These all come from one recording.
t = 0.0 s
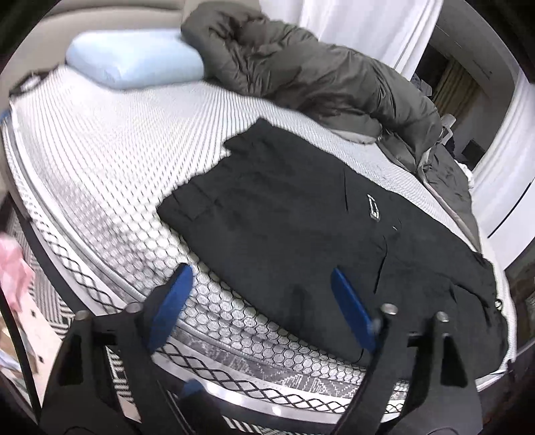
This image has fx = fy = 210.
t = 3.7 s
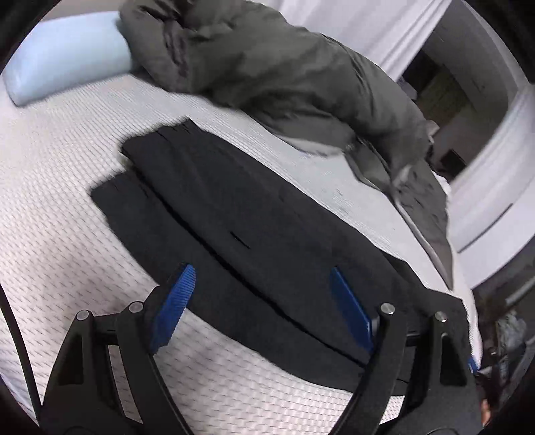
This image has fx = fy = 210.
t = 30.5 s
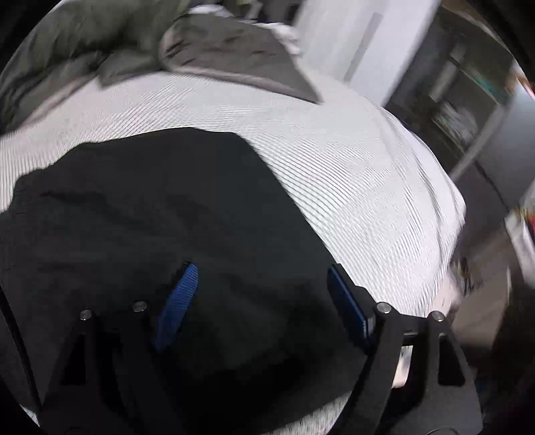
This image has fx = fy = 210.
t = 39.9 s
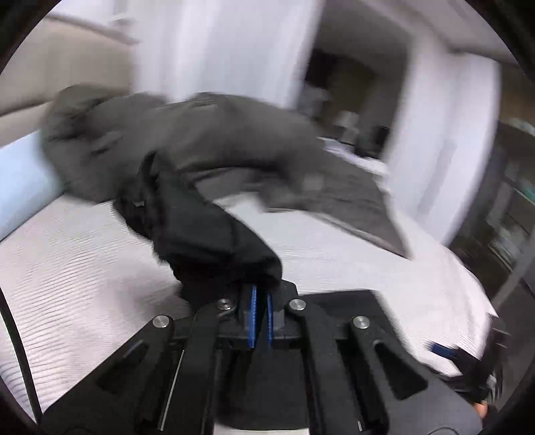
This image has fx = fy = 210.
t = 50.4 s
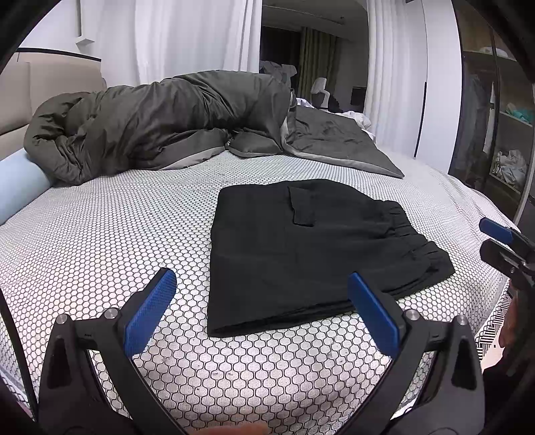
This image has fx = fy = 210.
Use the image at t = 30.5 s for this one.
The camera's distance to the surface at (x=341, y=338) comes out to 11.2 cm.
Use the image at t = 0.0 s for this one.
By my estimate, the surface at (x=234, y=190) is 21.2 cm from the camera.
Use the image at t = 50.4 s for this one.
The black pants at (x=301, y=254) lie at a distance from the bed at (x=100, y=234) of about 29.7 cm.
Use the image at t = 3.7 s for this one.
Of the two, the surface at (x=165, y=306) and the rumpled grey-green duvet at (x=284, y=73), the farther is the rumpled grey-green duvet at (x=284, y=73).
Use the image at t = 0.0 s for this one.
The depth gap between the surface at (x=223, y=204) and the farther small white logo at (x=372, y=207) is 11.9 cm.
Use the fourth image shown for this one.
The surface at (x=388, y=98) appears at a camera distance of 273.3 cm.
